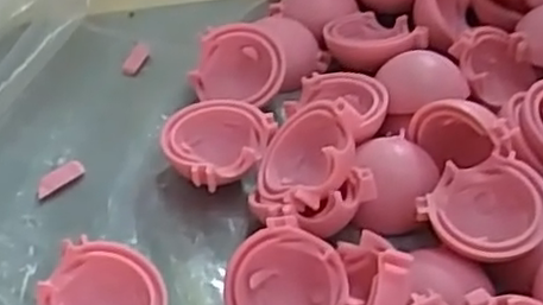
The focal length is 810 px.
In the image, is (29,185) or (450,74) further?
(450,74)

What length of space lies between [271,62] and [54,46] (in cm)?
6.8

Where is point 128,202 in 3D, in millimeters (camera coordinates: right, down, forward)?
(-40, 14, 226)

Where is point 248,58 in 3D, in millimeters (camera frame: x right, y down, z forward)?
(-7, -29, 254)

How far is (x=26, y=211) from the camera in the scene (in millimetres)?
219

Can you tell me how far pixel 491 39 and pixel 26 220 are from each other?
152 millimetres

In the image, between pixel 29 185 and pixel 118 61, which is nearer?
pixel 29 185

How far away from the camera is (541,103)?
232mm

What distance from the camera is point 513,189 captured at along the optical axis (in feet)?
0.705

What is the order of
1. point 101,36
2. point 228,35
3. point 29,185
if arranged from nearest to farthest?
point 29,185 → point 228,35 → point 101,36

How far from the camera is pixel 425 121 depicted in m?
0.230

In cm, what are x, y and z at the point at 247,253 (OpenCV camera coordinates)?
(-0.6, 2.4, 19.6)

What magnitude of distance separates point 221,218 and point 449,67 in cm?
8.6

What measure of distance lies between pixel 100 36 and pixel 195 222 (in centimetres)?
8.8

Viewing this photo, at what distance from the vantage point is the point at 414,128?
23.2 centimetres

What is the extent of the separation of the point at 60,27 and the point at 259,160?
7.8 cm

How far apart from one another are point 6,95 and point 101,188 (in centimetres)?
4.2

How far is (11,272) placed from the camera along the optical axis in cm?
20.5

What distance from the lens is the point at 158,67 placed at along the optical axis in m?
0.268

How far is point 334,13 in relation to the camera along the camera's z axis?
0.279 metres

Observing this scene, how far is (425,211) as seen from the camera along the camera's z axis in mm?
207

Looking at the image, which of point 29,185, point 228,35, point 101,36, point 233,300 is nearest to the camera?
point 233,300
